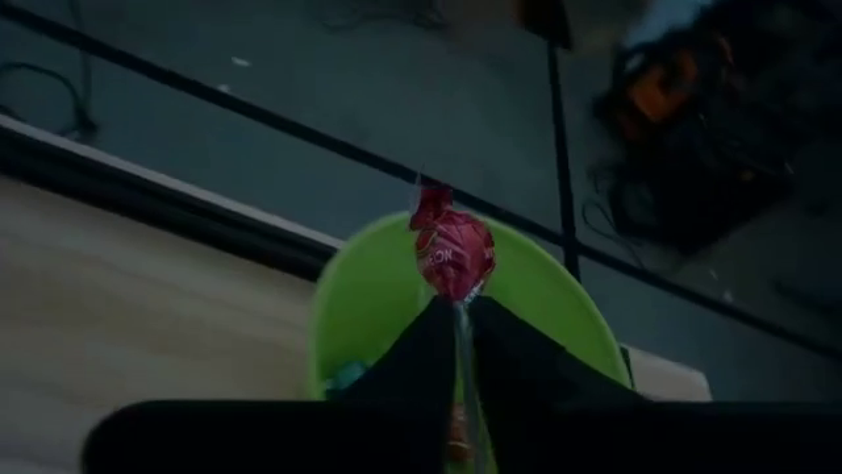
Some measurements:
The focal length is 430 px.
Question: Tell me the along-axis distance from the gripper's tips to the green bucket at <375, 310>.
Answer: approx. 9.9 centimetres

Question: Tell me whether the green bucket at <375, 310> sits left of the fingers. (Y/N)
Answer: Y

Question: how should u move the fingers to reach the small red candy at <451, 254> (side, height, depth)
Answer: left: 0.4 centimetres, up: 1.5 centimetres, forward: 0.2 centimetres

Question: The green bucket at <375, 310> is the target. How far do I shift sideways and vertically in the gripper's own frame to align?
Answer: left: 3.6 centimetres, down: 5.6 centimetres

